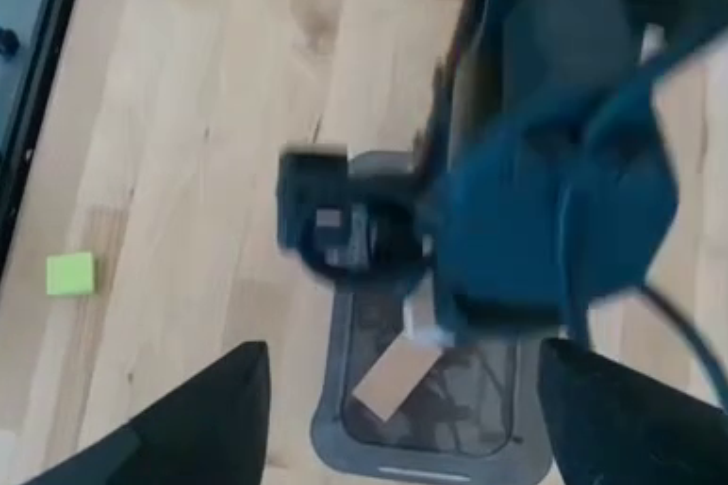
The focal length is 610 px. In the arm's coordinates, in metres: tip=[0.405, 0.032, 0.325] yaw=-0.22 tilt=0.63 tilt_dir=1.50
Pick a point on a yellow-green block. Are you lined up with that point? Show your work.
Yellow-green block: pixel (68, 268)
Going straight down, the gripper lands at: (409, 419)
Offset right in the picture ~ -0.253 m
Offset up in the picture ~ 0.109 m
Picture right, in the arm's axes = (cos(yaw), sin(yaw)) = (cos(-0.22), sin(-0.22)) = (0.976, -0.218)
Picture up, in the arm's axes = (-sin(yaw), cos(yaw)) = (0.218, 0.976)
Move = offset right * picture right + offset up * picture up = -0.253 * (0.976, -0.218) + 0.109 * (0.218, 0.976) = (-0.223, 0.162) m
Target = tip + move = (0.405, 0.032) + (-0.223, 0.162) = (0.182, 0.194) m
Length of the move = sqrt((-0.223)**2 + 0.162**2) = 0.276 m
Lined up (within 0.02 m)? 0.276 >= 0.02, so no
